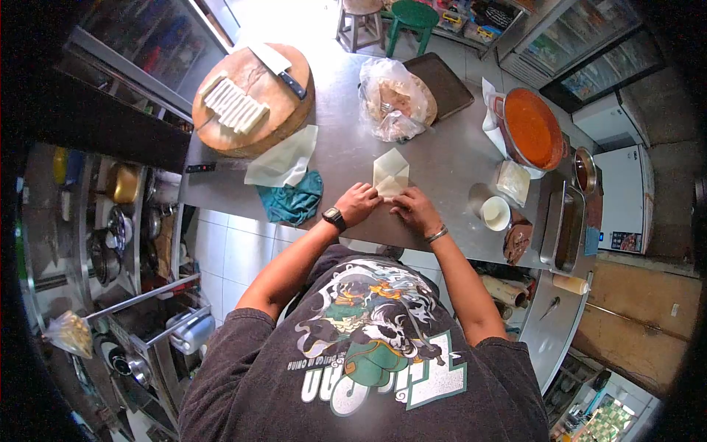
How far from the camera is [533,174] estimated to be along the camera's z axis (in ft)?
1.928

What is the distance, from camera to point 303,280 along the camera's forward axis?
0.448 metres

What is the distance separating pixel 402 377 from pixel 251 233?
1.361 m

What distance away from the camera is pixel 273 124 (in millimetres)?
511

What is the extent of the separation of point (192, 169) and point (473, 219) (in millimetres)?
898

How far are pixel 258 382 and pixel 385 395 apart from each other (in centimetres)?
13.1

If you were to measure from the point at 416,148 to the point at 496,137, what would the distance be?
254mm

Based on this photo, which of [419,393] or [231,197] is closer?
[419,393]

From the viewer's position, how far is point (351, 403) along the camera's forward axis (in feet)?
0.547

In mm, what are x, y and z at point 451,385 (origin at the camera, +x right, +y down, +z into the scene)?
(99, 179, 187)

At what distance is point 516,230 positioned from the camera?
1.925ft

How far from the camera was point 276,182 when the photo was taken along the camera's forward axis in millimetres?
586

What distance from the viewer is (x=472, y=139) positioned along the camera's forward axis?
23.84 inches

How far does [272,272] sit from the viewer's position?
0.397 m

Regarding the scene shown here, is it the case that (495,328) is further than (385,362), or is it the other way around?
(495,328)

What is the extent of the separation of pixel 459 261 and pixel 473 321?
0.137 meters

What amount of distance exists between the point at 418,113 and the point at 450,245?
34.7 cm

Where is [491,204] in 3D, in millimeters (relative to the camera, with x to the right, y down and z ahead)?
(363, -51, 558)

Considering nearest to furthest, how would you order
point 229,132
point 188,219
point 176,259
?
1. point 229,132
2. point 176,259
3. point 188,219

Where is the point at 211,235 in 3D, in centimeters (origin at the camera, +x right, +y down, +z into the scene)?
(-105.0, 9.5, 133.9)

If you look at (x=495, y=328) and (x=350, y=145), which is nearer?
(x=495, y=328)

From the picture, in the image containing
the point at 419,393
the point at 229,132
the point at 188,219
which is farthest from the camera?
the point at 188,219

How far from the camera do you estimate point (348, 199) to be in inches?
20.74
